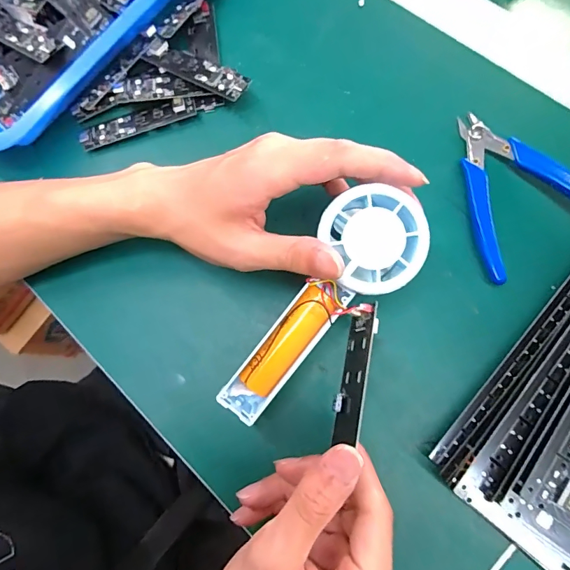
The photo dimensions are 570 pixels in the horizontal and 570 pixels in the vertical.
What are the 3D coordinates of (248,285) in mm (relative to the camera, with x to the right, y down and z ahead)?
(-25, 0, 275)

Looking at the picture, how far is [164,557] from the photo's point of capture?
33.7cm

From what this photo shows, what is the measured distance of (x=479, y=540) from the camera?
22.5 centimetres

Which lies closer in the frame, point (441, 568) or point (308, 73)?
point (441, 568)

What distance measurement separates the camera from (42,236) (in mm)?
245

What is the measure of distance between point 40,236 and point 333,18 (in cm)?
26.8

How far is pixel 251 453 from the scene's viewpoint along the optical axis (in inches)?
9.98

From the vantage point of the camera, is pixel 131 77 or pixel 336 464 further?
pixel 131 77

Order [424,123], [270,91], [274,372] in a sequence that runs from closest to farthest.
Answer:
[274,372] < [424,123] < [270,91]

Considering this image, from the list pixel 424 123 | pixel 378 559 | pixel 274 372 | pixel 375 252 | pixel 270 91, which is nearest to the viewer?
pixel 378 559

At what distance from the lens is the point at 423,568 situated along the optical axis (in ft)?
0.73

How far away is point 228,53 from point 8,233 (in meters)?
0.21

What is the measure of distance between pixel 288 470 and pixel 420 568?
0.10 m

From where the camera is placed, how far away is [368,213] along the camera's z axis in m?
0.21

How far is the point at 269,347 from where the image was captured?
23.5 centimetres

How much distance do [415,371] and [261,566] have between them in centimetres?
13.8

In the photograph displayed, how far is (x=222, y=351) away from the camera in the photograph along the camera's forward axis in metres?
0.27

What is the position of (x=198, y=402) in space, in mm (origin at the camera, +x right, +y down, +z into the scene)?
(-57, 77, 264)

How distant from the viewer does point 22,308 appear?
0.70 m

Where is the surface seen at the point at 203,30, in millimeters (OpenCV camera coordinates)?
(-65, -203, 321)

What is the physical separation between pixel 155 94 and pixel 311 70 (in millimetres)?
121

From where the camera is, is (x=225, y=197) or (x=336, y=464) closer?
(x=336, y=464)

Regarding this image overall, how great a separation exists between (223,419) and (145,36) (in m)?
0.30
